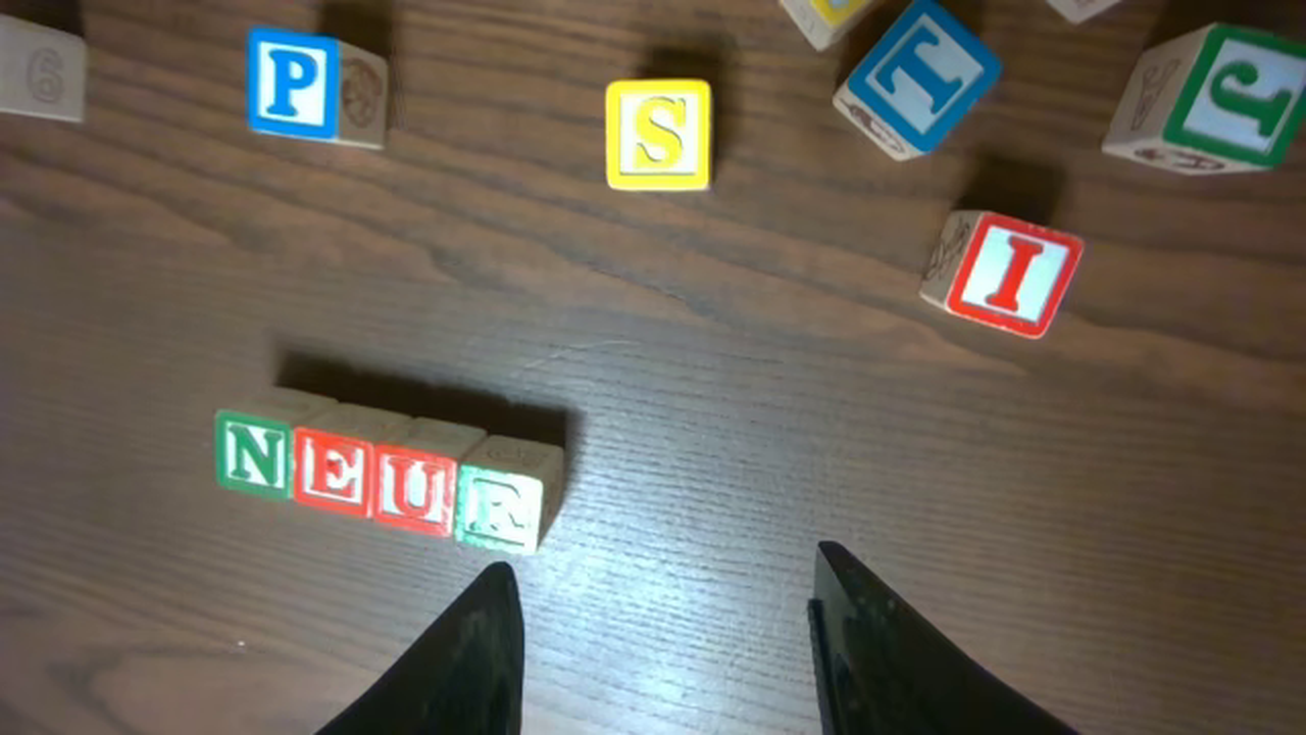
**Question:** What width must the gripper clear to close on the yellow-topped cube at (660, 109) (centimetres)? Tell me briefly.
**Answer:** Width-wise, the yellow-topped cube at (660, 109) comes in at 2.9 centimetres.

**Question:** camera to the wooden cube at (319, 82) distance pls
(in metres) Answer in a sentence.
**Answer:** The distance from the camera to the wooden cube at (319, 82) is 0.200 metres.

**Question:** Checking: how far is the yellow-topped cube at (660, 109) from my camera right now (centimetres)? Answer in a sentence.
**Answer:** From the viewpoint of this photo, the yellow-topped cube at (660, 109) is 18.8 centimetres away.

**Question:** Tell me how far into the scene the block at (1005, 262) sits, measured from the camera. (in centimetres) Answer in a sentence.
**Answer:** Looking through the camera, the block at (1005, 262) is about 18.5 centimetres away.

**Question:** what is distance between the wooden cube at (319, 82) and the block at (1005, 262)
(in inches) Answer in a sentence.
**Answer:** The actual distance between the wooden cube at (319, 82) and the block at (1005, 262) is close to 8.2 inches.

